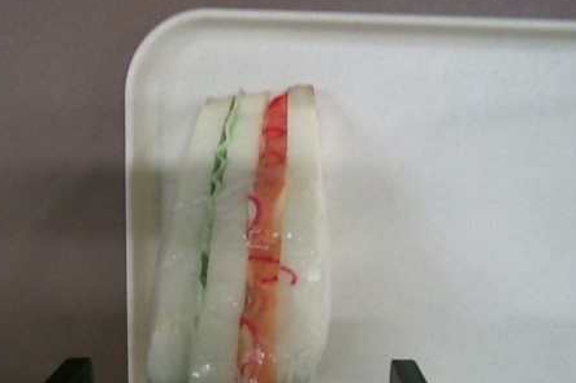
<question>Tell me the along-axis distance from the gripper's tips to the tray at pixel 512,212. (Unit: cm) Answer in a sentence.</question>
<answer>Depth-wise, along the approach, the tray at pixel 512,212 lies in front of the fingers by 5.5 centimetres.</answer>
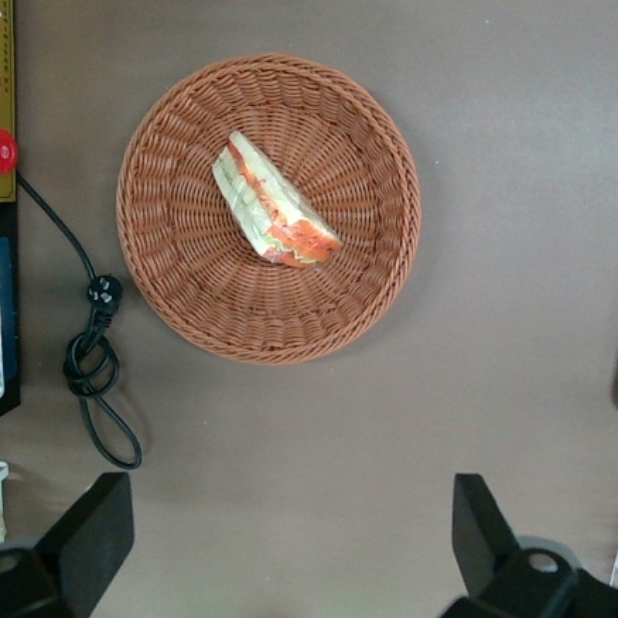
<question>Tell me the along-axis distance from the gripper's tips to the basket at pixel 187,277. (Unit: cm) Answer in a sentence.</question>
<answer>Depth-wise, along the approach, the basket at pixel 187,277 lies in front of the fingers by 42.2 centimetres.</answer>
